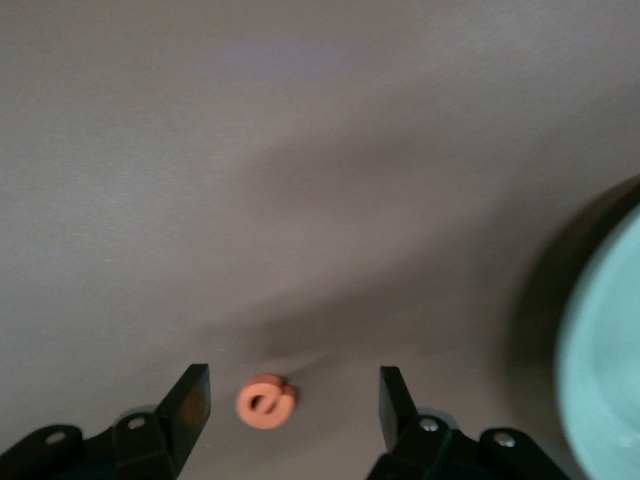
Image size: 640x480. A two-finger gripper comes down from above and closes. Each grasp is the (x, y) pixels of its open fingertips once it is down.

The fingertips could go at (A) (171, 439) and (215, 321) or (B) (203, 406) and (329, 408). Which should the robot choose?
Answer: B

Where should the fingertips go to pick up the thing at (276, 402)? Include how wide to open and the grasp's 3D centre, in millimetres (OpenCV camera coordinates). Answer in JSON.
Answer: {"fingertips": [[218, 391], [313, 406]], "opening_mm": 48, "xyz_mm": [-28, 78, 192]}

